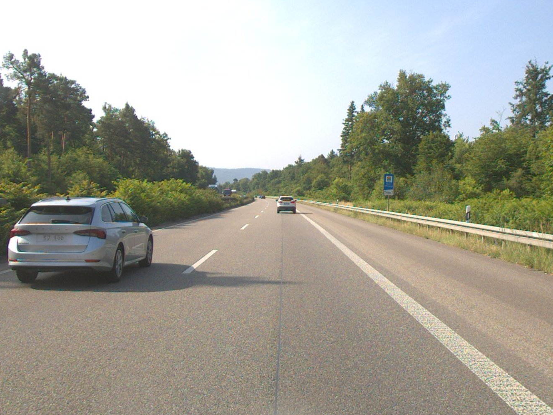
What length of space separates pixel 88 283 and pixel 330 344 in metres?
4.68

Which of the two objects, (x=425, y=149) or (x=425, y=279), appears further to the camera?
(x=425, y=149)

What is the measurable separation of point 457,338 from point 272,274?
6.42 meters

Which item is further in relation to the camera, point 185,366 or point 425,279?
point 425,279

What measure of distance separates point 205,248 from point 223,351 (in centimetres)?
1276

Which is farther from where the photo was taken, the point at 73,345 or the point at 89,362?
the point at 73,345

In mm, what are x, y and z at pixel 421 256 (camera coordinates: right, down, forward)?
(3820, 1230, 17640)

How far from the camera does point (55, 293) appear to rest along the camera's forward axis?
34.4 ft

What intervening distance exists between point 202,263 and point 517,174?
210 ft

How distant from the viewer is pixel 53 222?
9.62m

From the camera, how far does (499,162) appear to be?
7546 cm

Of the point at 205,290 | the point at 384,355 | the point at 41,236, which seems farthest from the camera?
the point at 205,290

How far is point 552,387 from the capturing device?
543 centimetres

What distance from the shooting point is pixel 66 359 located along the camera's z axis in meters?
6.37

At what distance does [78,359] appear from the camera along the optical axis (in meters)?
6.37

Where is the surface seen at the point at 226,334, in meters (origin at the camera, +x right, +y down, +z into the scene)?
(-0.55, 1.33, 7.42)

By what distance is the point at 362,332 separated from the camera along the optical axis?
765 cm

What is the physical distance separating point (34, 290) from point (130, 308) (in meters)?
2.63

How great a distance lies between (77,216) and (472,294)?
20.5 feet

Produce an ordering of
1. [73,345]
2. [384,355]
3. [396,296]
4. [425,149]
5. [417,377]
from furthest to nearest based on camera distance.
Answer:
[425,149]
[396,296]
[73,345]
[384,355]
[417,377]

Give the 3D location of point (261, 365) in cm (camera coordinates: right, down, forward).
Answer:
(-14, 135, 609)

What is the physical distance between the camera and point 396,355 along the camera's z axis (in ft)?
21.2

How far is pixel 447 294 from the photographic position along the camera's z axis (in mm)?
10621
